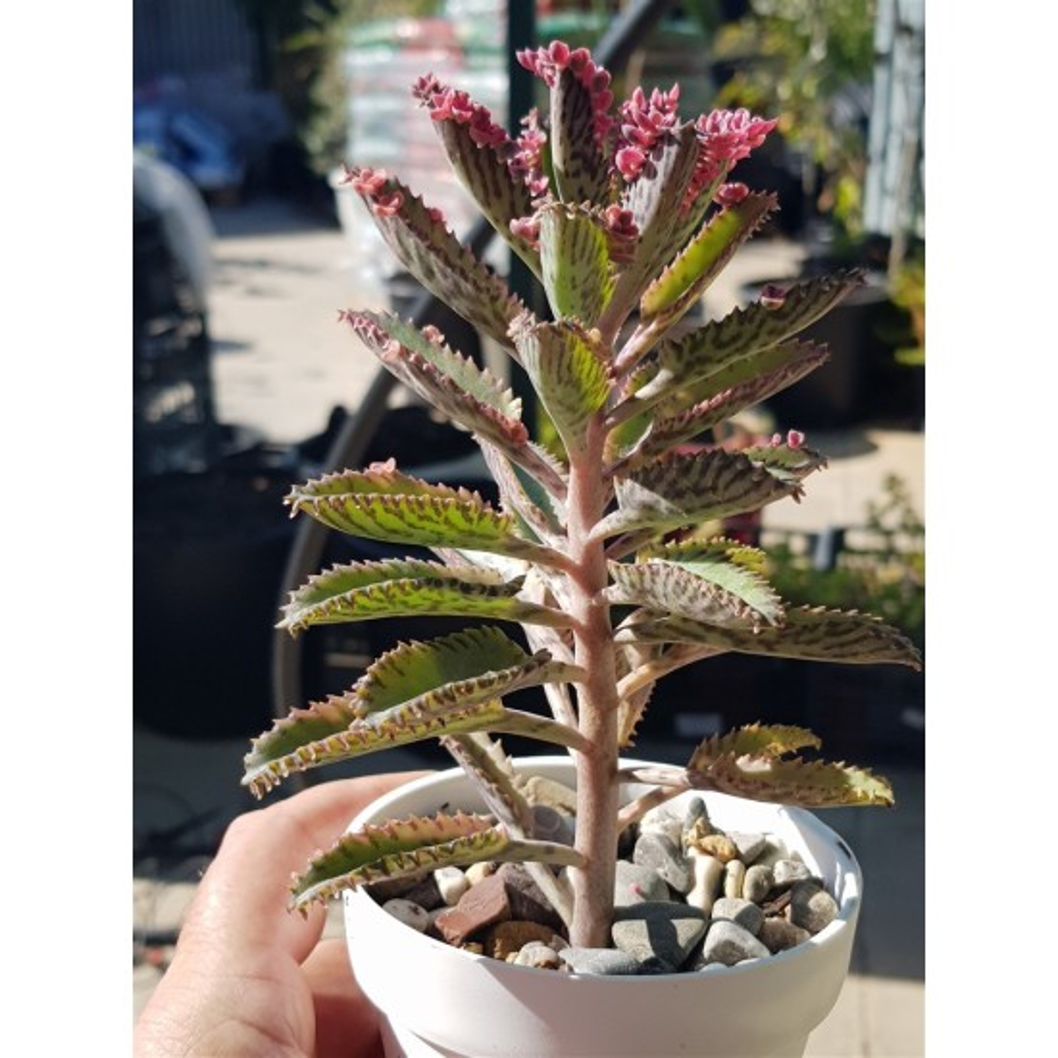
Q1. Width across the plant stem, please. I need it in inches.
A1. 0.3 inches

Q2. How much length does the small stone at <658, 932> have, in inches?
A2. 0.9 inches

Q3. how wide is the green leaf at <416, 706>, more than 2 inches?
A. No B. Yes
A3. A.

Q4. I want to know how far the plant stem is from the camera.
A. 21.2 inches B. 41.2 inches
A4. A.

